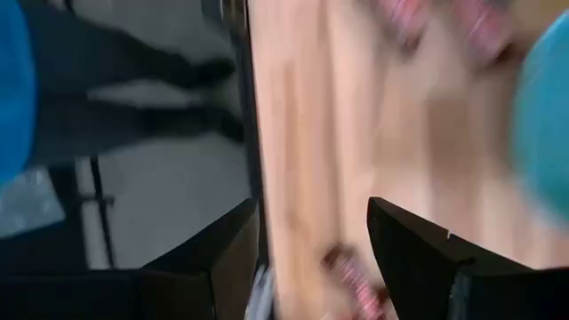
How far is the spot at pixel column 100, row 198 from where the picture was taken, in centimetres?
178 centimetres.
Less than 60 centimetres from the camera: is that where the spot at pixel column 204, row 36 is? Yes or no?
No.
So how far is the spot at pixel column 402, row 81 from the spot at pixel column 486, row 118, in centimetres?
8 centimetres.
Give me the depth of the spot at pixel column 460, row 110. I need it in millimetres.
272 millimetres.
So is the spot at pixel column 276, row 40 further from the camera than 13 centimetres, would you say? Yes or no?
Yes.
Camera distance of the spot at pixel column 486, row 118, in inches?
10 inches.
